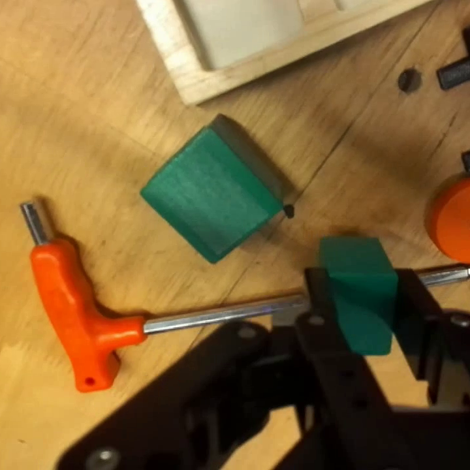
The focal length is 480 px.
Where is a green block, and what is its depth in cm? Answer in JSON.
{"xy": [361, 297], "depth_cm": 16.5}
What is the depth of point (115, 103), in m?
0.187
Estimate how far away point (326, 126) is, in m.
0.190
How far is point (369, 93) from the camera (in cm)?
18.5
